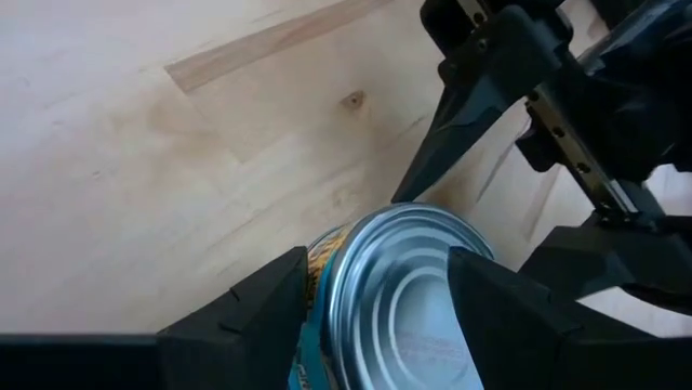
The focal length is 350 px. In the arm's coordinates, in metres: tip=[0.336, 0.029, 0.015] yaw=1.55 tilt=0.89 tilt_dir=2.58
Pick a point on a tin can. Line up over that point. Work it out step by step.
Tin can: pixel (395, 347)
Spot straight below the gripper: (381, 259)
Error right in the picture ≈ 0.006 m
Error up in the picture ≈ -0.026 m
Picture right, in the arm's axes = (cos(yaw), sin(yaw)) = (cos(1.55), sin(1.55)) = (0.021, 1.000)
Picture up, in the arm's axes = (-sin(yaw), cos(yaw)) = (-1.000, 0.021)
Move = error right × picture right + error up × picture up = 0.006 × (0.021, 1.000) + (-0.026) × (-1.000, 0.021) = (0.026, 0.005) m
New position = tip + move = (0.336, 0.029) + (0.026, 0.005) = (0.362, 0.034) m
Distance to move = √(0.026² + 0.005²) = 0.026 m
Lined up before moving (within 0.02 m)? 0.026 ≥ 0.02, so no
